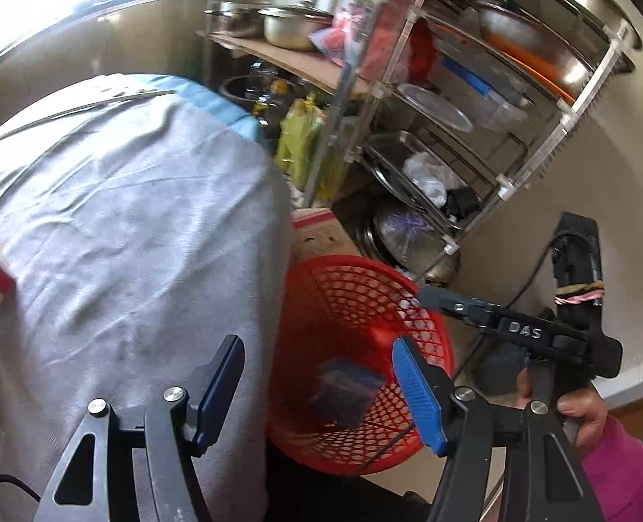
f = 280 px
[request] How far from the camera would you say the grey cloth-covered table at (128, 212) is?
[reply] 223 millimetres
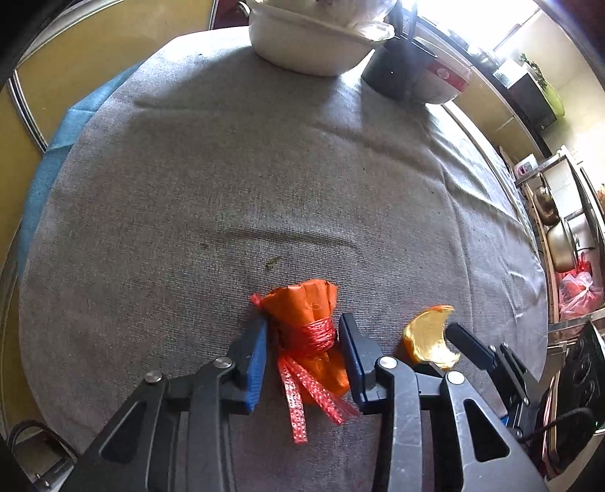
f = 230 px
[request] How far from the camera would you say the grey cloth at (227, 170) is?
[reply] 147 millimetres
